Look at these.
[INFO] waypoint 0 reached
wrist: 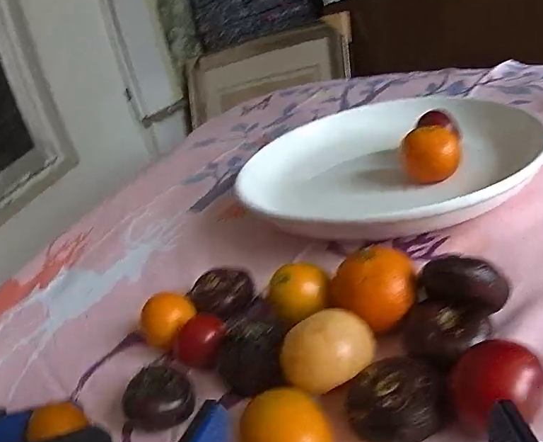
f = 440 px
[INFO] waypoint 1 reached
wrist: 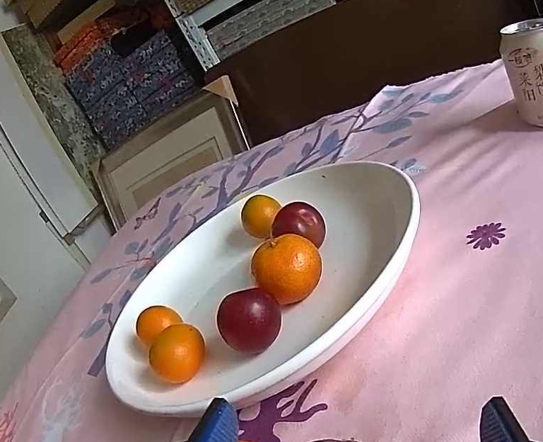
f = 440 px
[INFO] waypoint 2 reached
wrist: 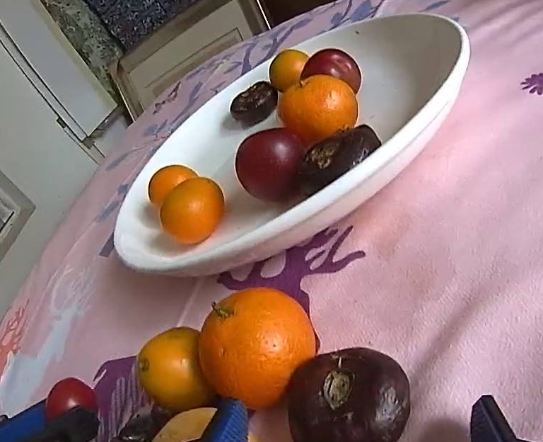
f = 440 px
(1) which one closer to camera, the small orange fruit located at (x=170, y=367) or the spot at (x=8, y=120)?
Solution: the small orange fruit located at (x=170, y=367)
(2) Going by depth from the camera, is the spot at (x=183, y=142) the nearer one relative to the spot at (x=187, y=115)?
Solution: yes
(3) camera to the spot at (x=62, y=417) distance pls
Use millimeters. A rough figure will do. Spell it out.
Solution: one hundred seventy-nine millimetres
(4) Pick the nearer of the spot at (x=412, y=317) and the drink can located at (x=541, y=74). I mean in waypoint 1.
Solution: the spot at (x=412, y=317)
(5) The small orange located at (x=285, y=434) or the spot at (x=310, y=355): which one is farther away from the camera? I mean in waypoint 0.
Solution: the spot at (x=310, y=355)
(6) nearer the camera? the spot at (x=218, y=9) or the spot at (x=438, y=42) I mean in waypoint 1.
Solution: the spot at (x=438, y=42)
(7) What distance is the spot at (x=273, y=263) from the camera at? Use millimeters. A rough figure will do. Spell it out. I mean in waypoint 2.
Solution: two hundred eighteen millimetres
